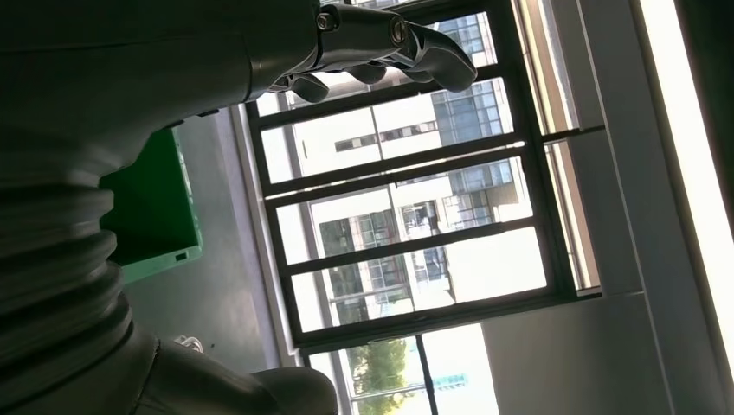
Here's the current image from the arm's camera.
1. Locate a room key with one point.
not found
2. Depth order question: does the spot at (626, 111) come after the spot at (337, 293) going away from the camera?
no
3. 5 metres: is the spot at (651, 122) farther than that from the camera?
no
